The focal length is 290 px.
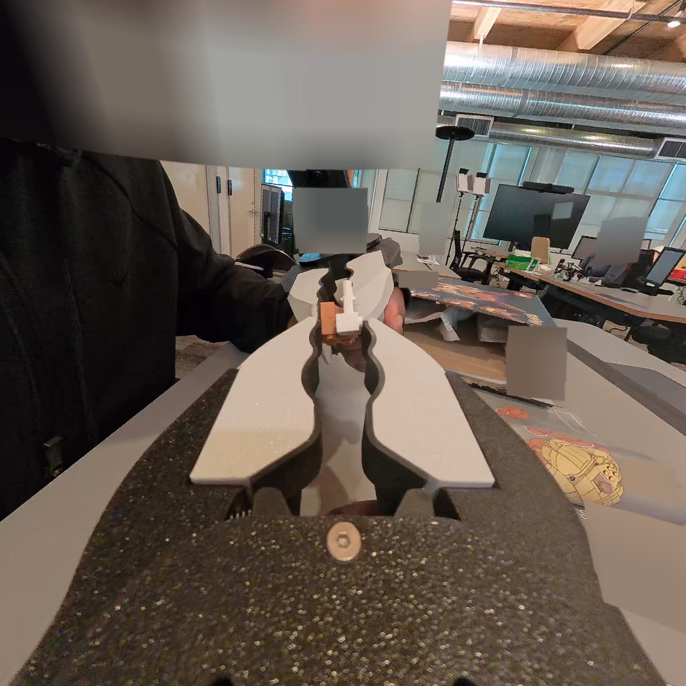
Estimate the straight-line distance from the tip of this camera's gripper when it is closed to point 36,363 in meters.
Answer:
0.201

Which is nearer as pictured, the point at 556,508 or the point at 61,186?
the point at 556,508

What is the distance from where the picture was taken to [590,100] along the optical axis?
384.2cm

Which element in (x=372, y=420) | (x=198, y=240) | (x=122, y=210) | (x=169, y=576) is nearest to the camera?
(x=169, y=576)

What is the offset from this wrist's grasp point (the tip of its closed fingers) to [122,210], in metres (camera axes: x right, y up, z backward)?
(-0.182, 0.099, -0.093)

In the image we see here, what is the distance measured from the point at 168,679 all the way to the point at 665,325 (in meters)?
2.884

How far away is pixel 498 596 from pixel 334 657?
0.026 meters

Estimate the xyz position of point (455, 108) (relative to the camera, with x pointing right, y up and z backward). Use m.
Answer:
(1.674, 3.488, -4.286)

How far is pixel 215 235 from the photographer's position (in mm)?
3004

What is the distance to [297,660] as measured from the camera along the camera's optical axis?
3.8 cm

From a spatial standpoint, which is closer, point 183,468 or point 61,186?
point 183,468

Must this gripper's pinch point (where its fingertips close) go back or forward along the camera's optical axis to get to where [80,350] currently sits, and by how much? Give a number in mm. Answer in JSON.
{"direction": "forward", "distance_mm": 65}

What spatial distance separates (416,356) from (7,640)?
210 millimetres

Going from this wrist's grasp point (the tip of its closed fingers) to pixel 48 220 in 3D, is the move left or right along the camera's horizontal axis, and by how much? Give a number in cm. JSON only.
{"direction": "left", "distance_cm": 18.9}

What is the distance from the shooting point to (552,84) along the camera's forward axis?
11.989 feet

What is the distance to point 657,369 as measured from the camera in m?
0.500

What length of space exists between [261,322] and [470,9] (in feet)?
16.968

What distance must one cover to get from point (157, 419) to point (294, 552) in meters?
0.258

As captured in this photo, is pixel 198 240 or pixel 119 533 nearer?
pixel 119 533

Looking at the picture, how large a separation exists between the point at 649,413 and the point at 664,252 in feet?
10.848

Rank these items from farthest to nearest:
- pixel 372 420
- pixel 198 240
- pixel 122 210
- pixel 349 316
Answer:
pixel 198 240 → pixel 122 210 → pixel 349 316 → pixel 372 420

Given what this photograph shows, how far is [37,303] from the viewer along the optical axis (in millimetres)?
181

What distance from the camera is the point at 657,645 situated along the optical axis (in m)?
0.146

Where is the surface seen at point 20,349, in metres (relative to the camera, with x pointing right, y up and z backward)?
(-0.196, -0.004, -0.175)

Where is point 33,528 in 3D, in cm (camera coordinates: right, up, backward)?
(-17.6, -10.5, -16.3)

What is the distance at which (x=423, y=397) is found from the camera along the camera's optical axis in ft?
0.279

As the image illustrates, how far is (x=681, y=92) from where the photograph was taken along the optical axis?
3.467 meters
